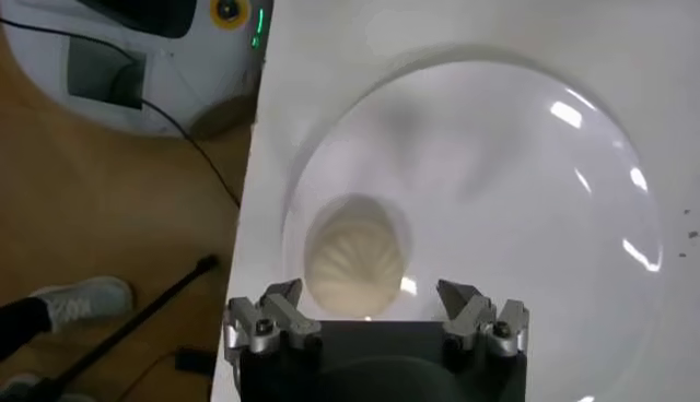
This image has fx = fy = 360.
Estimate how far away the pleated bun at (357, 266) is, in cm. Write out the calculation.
Actual size ~ 7.7 cm
Edges: (307, 262), (404, 271)
Size in the image = sqrt((404 - 307)**2 + (271 - 262)**2) = 97 px
Depth = focal length * actual size / size in the image = 360 * 7.7 / 97 = 28.6 cm
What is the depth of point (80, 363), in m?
0.677
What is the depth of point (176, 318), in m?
1.085
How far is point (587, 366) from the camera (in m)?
0.314
